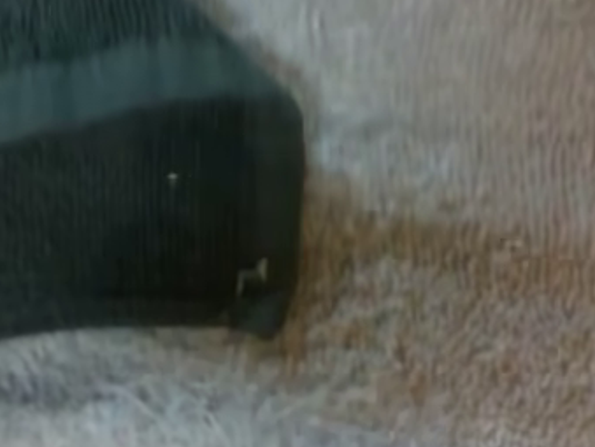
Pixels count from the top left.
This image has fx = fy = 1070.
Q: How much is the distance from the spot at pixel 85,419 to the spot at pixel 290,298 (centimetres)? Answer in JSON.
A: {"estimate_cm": 6.0}
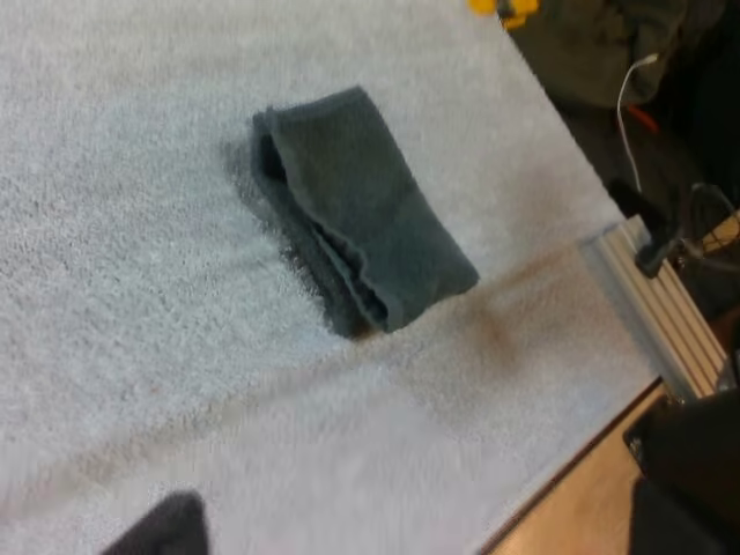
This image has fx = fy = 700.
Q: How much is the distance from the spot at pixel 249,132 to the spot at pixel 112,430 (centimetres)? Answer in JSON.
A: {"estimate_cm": 19.4}
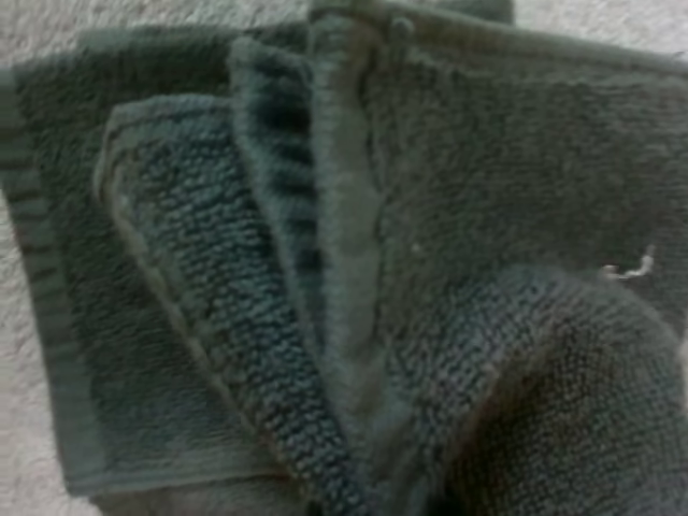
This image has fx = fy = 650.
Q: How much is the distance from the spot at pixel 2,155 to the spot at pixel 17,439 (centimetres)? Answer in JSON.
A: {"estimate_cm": 11.7}
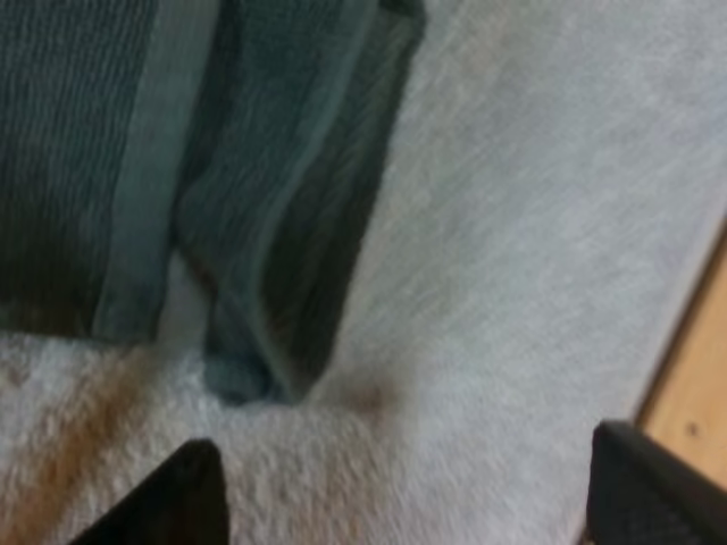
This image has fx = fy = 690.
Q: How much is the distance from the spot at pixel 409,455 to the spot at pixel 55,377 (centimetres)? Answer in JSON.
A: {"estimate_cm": 9.8}
